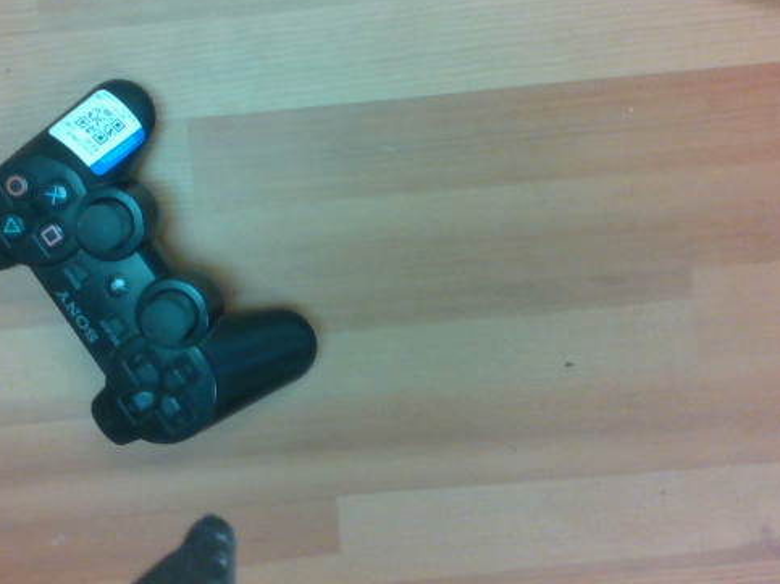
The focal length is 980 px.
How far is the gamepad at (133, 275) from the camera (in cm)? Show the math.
Actual size ≈ 14.0 cm
Endpoints: (35, 136), (230, 413)
Apparent size = √((230 - 35)² + (413 - 136)²) = 339 px
Distance = focal length · actual size / apparent size = 980 · 14.0 / 339 = 40.5 cm
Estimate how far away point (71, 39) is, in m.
0.44
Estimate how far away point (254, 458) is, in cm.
44.1
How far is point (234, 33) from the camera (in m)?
0.44
